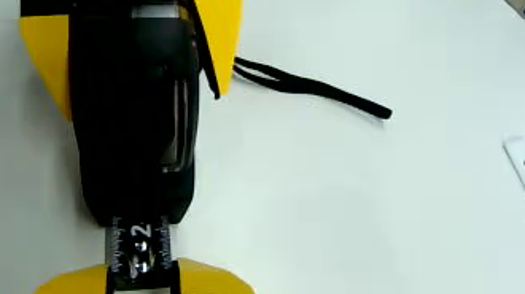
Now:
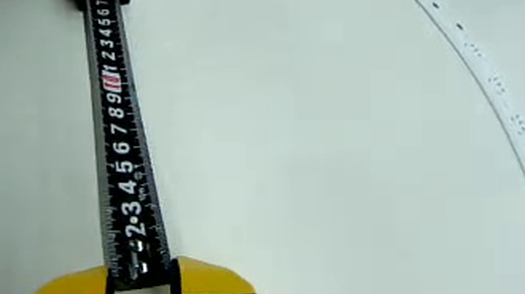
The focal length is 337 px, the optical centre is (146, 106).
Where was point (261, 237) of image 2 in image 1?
out of view
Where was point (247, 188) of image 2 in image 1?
out of view
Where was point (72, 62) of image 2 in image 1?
out of view
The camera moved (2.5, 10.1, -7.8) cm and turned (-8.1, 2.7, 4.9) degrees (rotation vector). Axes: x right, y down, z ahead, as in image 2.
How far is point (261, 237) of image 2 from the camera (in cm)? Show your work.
Same point in image 1: out of view, so can't triangulate
Depth ≈ 13.2 cm
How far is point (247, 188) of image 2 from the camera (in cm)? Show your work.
Same point in image 1: out of view, so can't triangulate
Depth ≈ 14.6 cm
